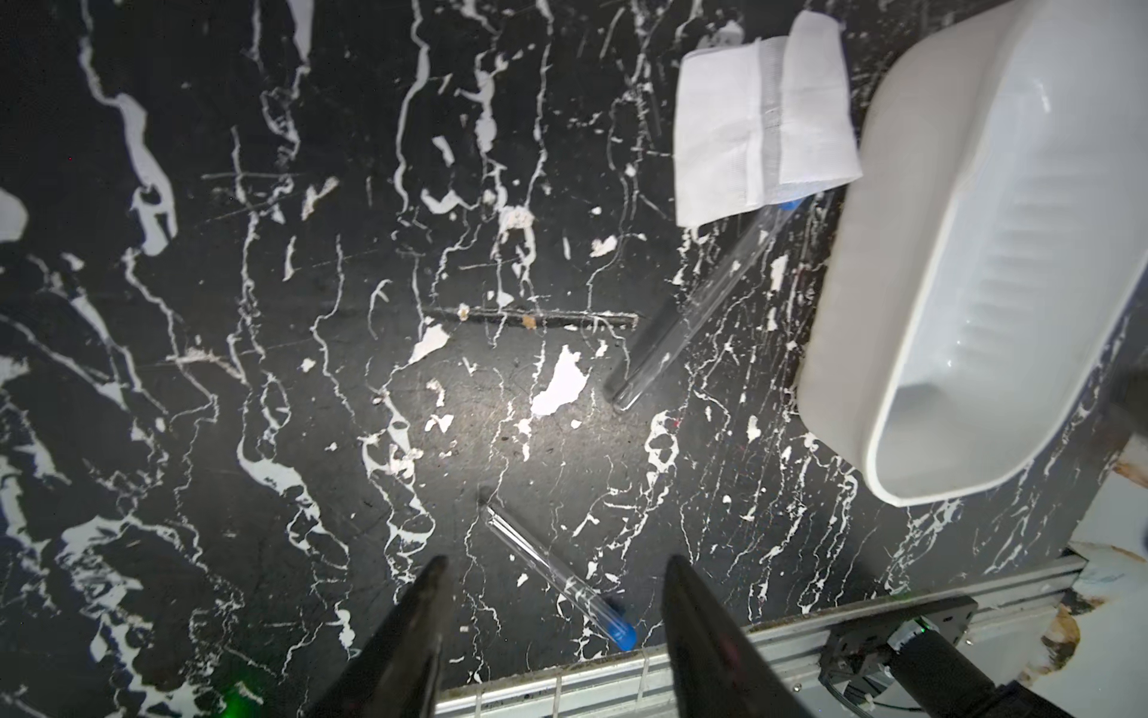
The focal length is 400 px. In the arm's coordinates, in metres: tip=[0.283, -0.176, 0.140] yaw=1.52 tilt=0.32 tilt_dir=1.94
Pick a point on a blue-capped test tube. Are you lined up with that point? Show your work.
Blue-capped test tube: at (508, 529)
Going straight down, the gripper lands at: (491, 370)
Offset right in the image ≈ 0.005 m
Offset up in the image ≈ -0.101 m
Image right, in the arm's axes = (cos(yaw), sin(yaw)) = (cos(1.52), sin(1.52)) = (0.051, 0.999)
Image up, in the arm's axes = (-sin(yaw), cos(yaw)) = (-0.999, 0.051)
Move = offset right × image right + offset up × image up = 0.005 × (0.051, 0.999) + (-0.101) × (-0.999, 0.051) = (0.101, 0.000) m
Target = tip + move = (0.283, -0.176) + (0.101, 0.000) = (0.384, -0.176) m
Length of the move = √(0.101² + 0.000²) = 0.101 m
Lined up (within 0.02 m)? 0.101 ≥ 0.02, so no
